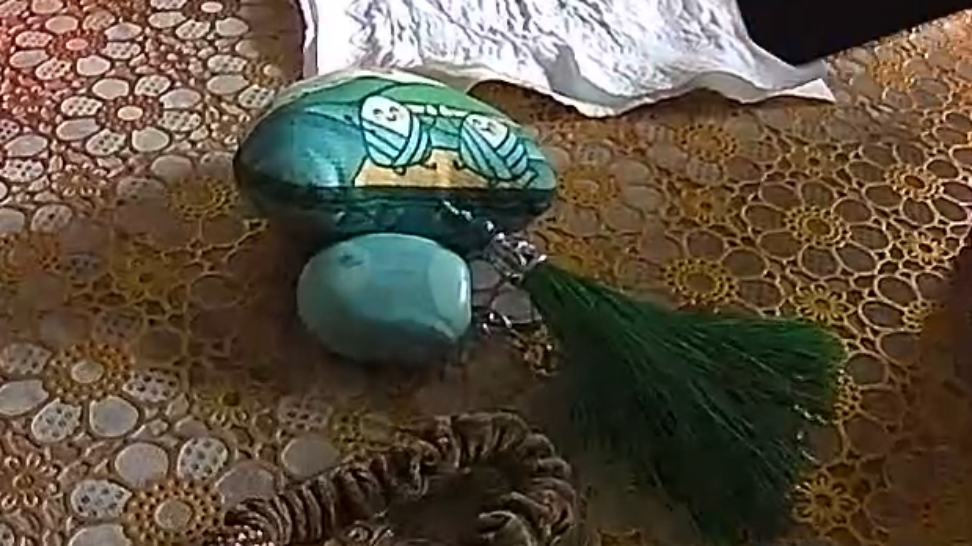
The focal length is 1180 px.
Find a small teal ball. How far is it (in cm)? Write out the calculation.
Location: (383, 300)
Endpoints: (295, 300), (475, 300)
Span in pixels = 475 - 295 = 180 px
True span ~ 3.9 cm
Distance = focal length * true span / span in pixels = 1180 * 3.9 / 180 = 25.6 cm
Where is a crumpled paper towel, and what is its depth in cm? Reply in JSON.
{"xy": [533, 2], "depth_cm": 39.2}
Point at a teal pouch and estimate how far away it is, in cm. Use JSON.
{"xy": [391, 159], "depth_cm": 25.8}
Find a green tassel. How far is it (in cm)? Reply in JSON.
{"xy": [690, 385], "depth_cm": 23.8}
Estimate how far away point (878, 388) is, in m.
0.265
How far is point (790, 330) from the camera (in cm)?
24.9
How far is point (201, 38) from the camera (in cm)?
36.9
